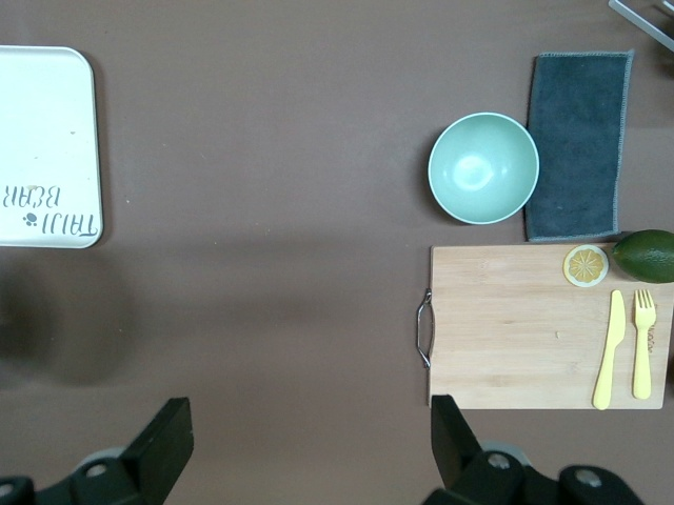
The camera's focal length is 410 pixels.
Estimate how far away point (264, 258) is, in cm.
56.7
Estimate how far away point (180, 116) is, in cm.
54.3
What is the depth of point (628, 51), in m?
0.509
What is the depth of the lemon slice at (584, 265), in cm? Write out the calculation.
Real size ≈ 5.9 cm
Edges: (563, 265), (608, 265)
Apparent size = 608 − 563 = 45 px
Distance from the camera = focal length × real size / apparent size = 410 × 5.9 / 45 = 53.8 cm
